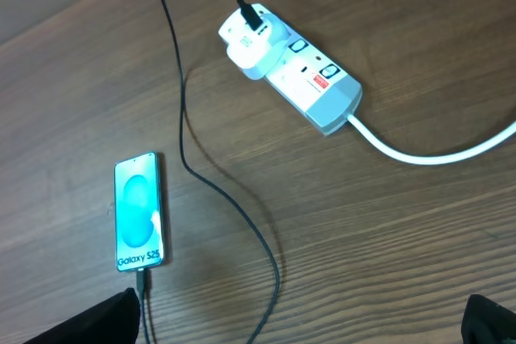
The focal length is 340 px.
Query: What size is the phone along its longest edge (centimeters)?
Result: 14.3cm.
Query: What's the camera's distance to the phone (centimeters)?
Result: 41.7cm.
